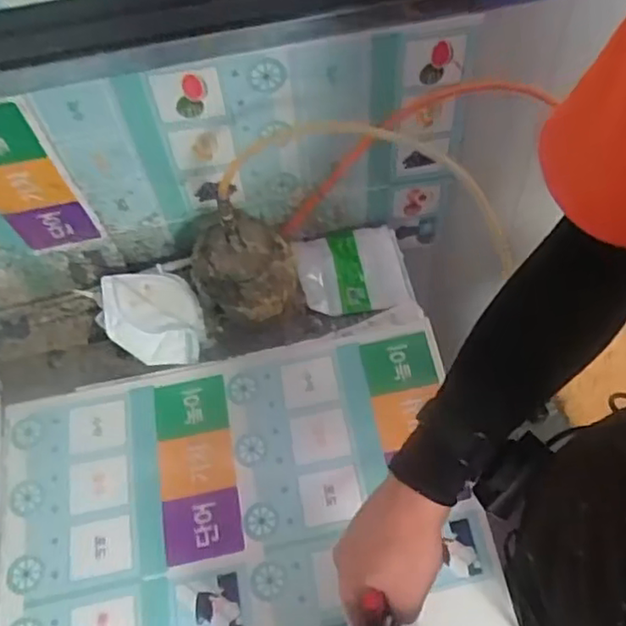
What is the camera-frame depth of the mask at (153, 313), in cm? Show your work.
Edges: (99, 318), (204, 318)
Real size across the view ~ 13.2 cm
Size in the image = 204 - 99 = 105 px
Focal length ~ 640 px
Distance from the camera = focal length * real size / size in the image = 640 * 13.2 / 105 = 80.5 cm
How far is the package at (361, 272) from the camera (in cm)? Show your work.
Edges: (301, 287), (403, 261)
Real size across the view ~ 14.3 cm
Size in the image = sqrt((403 - 301)**2 + (287 - 261)**2) = 105 px
Distance from the camera = focal length * real size / size in the image = 640 * 14.3 / 105 = 87.2 cm
